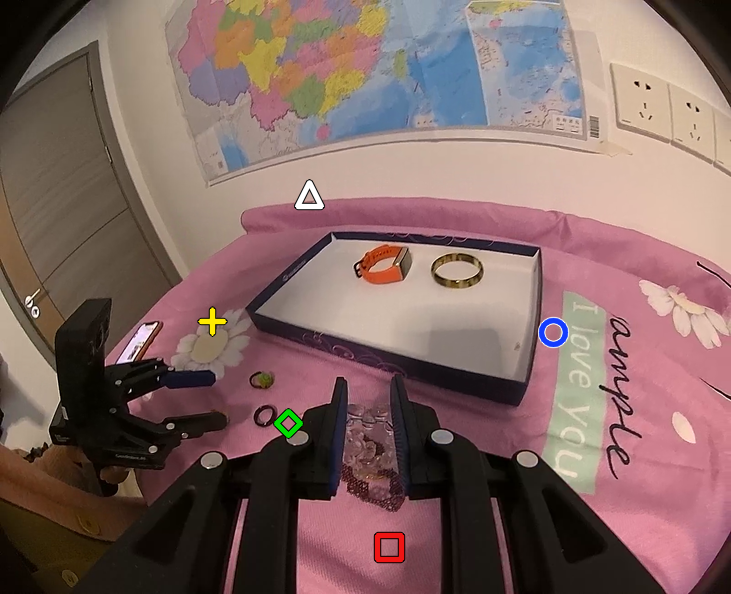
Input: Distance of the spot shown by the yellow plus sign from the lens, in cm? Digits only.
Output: 36.2
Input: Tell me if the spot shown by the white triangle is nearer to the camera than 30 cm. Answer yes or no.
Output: No
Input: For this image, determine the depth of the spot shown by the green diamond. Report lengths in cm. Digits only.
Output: 21.9
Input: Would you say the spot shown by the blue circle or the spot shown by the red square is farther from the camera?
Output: spot shown by the blue circle
